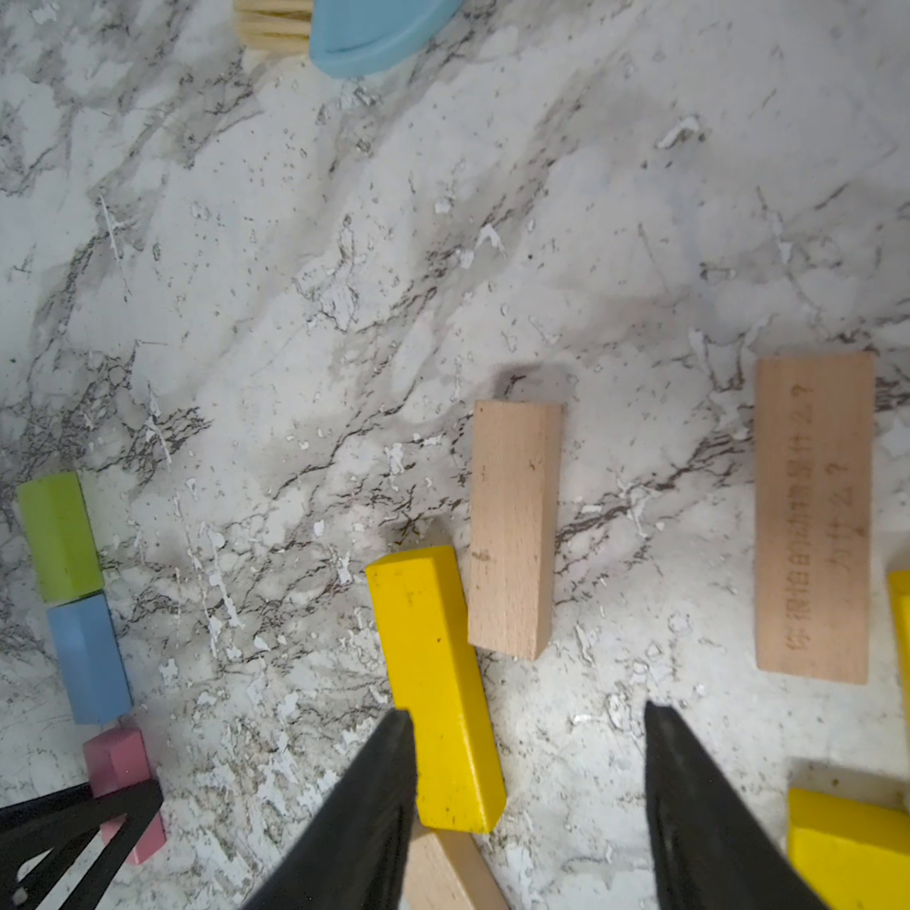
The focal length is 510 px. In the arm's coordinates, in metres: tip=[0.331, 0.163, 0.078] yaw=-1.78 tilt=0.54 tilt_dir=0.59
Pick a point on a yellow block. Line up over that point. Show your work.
Yellow block: at (414, 579)
Where the gripper would land: (610, 600)
Gap right in the image ≈ -0.064 m
Gap up in the image ≈ 0.002 m
Image right, in the arm's axes = (cos(yaw), sin(yaw)) = (cos(-1.78), sin(-1.78)) = (-0.208, -0.978)
Image up, in the arm's axes = (-sin(yaw), cos(yaw)) = (0.978, -0.208)
Move = gap right × image right + gap up × image up = -0.064 × (-0.208, -0.978) + 0.002 × (0.978, -0.208) = (0.015, 0.062) m
New position = tip + move = (0.331, 0.163) + (0.015, 0.062) = (0.346, 0.225) m
Length of the move = √(0.015² + 0.062²) = 0.064 m
Lined up before the move (within 0.02 m)? 0.064 ≥ 0.02, so no
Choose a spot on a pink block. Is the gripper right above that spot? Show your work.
Pink block: at (115, 753)
Where the gripper would land: (610, 600)
Gap right in the image ≈ -0.245 m
Gap up in the image ≈ -0.107 m
Image right, in the arm's axes = (cos(yaw), sin(yaw)) = (cos(-1.78), sin(-1.78)) = (-0.208, -0.978)
Image up, in the arm's axes = (-sin(yaw), cos(yaw)) = (0.978, -0.208)
Move = gap right × image right + gap up × image up = -0.245 × (-0.208, -0.978) + (-0.107) × (0.978, -0.208) = (-0.054, 0.262) m
New position = tip + move = (0.331, 0.163) + (-0.054, 0.262) = (0.277, 0.425) m
Length of the move = √((-0.054)² + 0.262²) = 0.268 m
Lined up (within 0.02 m)? 0.268 ≥ 0.02, so no
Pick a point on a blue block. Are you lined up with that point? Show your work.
Blue block: at (90, 665)
Where the gripper would land: (610, 600)
Gap right in the image ≈ -0.265 m
Gap up in the image ≈ -0.068 m
Image right, in the arm's axes = (cos(yaw), sin(yaw)) = (cos(-1.78), sin(-1.78)) = (-0.208, -0.978)
Image up, in the arm's axes = (-sin(yaw), cos(yaw)) = (0.978, -0.208)
Move = gap right × image right + gap up × image up = -0.265 × (-0.208, -0.978) + (-0.068) × (0.978, -0.208) = (-0.011, 0.273) m
New position = tip + move = (0.331, 0.163) + (-0.011, 0.273) = (0.320, 0.436) m
Length of the move = √((-0.011)² + 0.273²) = 0.273 m
Lined up (within 0.02 m)? 0.273 ≥ 0.02, so no
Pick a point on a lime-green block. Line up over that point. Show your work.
Lime-green block: at (50, 497)
Where the gripper would land: (610, 600)
Gap right in the image ≈ -0.283 m
Gap up in the image ≈ 0.012 m
Image right, in the arm's axes = (cos(yaw), sin(yaw)) = (cos(-1.78), sin(-1.78)) = (-0.208, -0.978)
Image up, in the arm's axes = (-sin(yaw), cos(yaw)) = (0.978, -0.208)
Move = gap right × image right + gap up × image up = -0.283 × (-0.208, -0.978) + 0.012 × (0.978, -0.208) = (0.071, 0.274) m
New position = tip + move = (0.331, 0.163) + (0.071, 0.274) = (0.402, 0.437) m
Length of the move = √(0.071² + 0.274²) = 0.283 m
Lined up before the move (within 0.02 m)? 0.283 ≥ 0.02, so no
